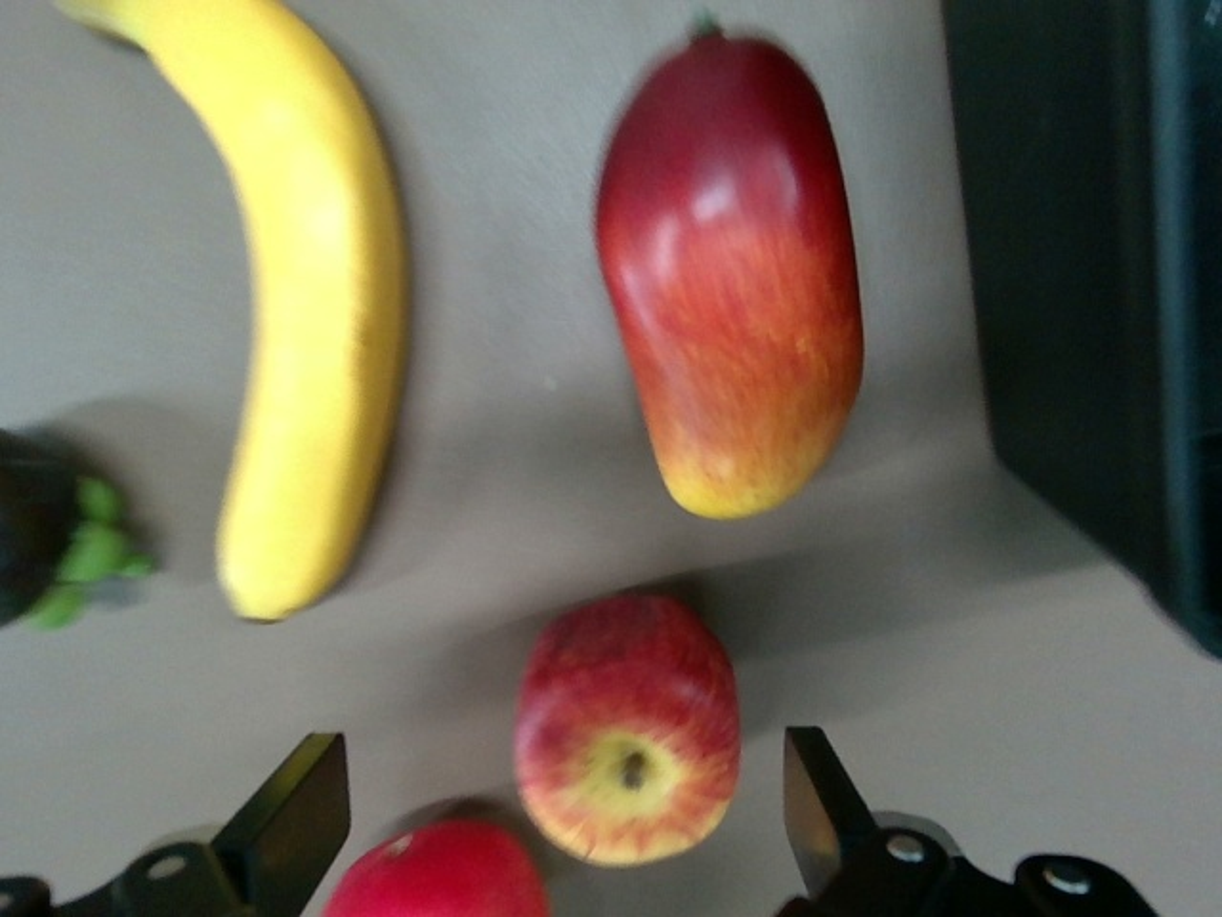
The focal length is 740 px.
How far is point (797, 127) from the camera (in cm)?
16.6
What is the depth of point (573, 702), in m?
0.195
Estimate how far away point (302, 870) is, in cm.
12.8
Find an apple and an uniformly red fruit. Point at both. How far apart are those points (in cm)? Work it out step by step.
Apple: at (627, 753), depth ≈ 19.8 cm
Uniformly red fruit: at (442, 875), depth ≈ 23.4 cm
Difference in the image plane ≈ 7.9 cm
Depth difference = 23.4 - 19.8 = 3.6 cm
Distance = sqrt(difference in the image plane^2 + depth difference^2) = sqrt(7.9^2 + 3.6^2) = 8.7 cm
